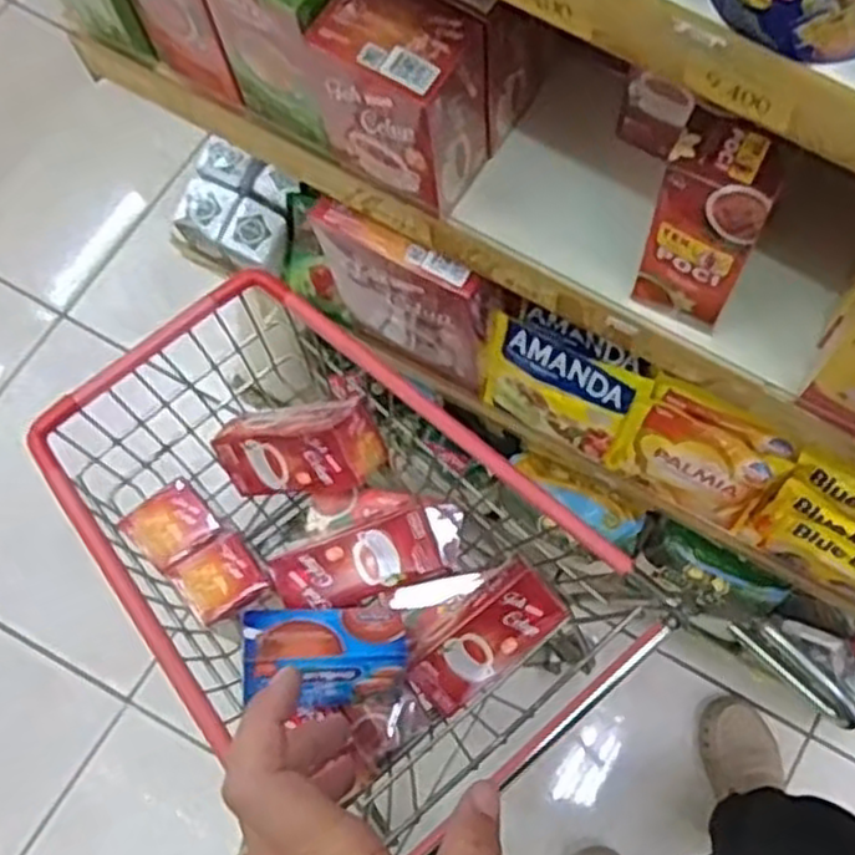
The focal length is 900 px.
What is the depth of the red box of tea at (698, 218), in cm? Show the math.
Edge pixels: (741, 122), (668, 313)
Physical span ≈ 12.5 cm
Span in the image = √((741 − 668)² + (313 − 122)²) = 204 px
Distance = focal length × physical span ÷ span in the image = 900 × 12.5 ÷ 204 = 55.1 cm
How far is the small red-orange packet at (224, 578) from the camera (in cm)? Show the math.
Edge pixels: (185, 604), (254, 558)
Physical span ≈ 6.7 cm
Span in the image = √((254 − 185)² + (604 − 558)²) = 83 px
Distance = focal length × physical span ÷ span in the image = 900 × 6.7 ÷ 83 = 72.7 cm
